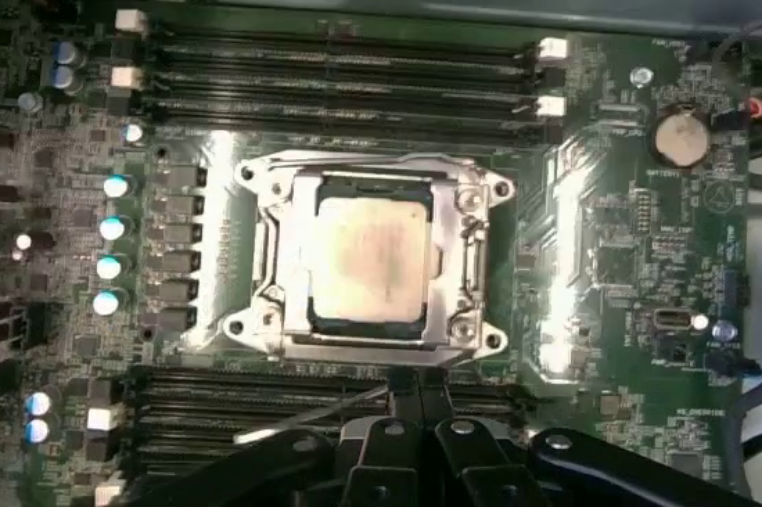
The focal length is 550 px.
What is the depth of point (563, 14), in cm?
20.1
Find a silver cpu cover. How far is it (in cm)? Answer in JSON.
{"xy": [371, 261], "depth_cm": 19.4}
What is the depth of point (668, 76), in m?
0.209
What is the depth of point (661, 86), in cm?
20.9
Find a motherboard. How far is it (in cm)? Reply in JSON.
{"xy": [220, 212], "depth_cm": 20.1}
